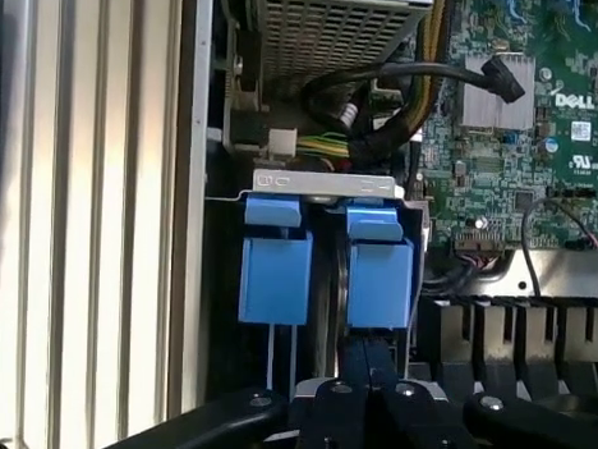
The disk located at (378, 266) is at a depth of 6.2 in.
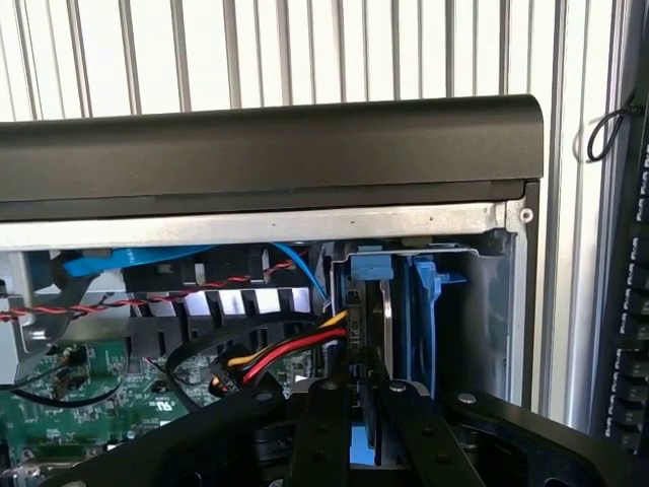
The black computer case wall located at (268, 147) is at a depth of 5.5 in.
